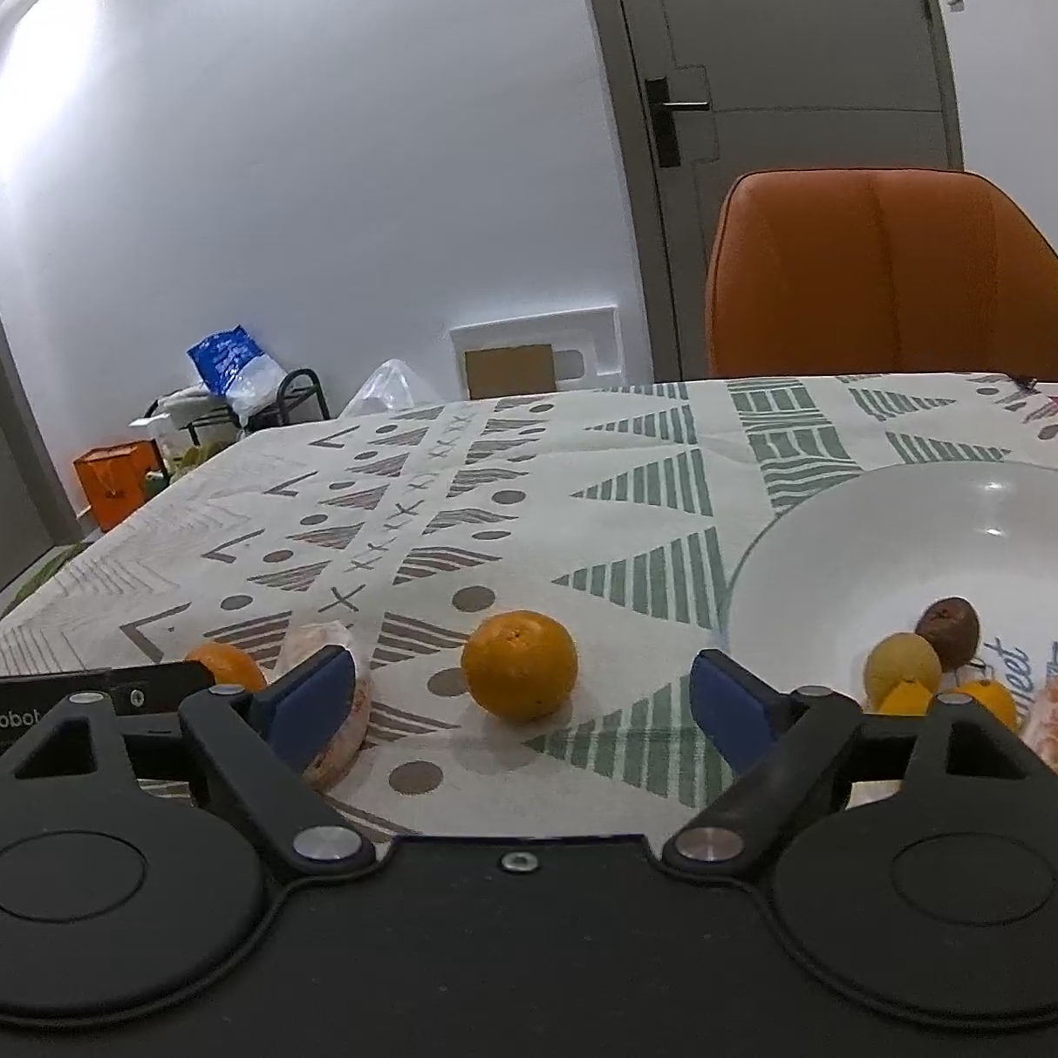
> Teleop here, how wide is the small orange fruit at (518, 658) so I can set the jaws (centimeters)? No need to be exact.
4 centimeters
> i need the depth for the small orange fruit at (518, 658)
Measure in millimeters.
212 millimeters
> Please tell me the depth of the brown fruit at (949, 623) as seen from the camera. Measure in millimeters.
178 millimeters
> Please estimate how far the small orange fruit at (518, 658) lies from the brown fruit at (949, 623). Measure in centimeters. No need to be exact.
15 centimeters
